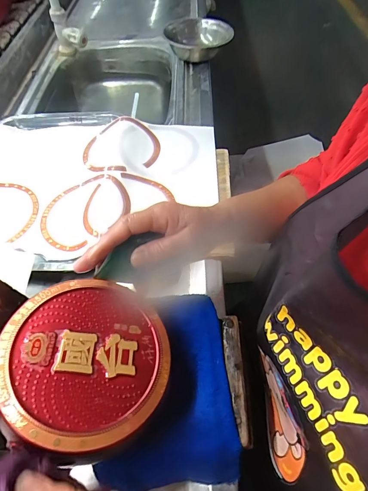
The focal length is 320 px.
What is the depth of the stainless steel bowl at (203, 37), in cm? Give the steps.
Edge pixels: (163, 34), (234, 32)
Actual size ≈ 16.5 cm
Size in pixels = √((234 - 163)² + (34 - 32)²) = 71 px
Depth = focal length · actual size / size in pixels = 320 · 16.5 / 71 = 74.4 cm
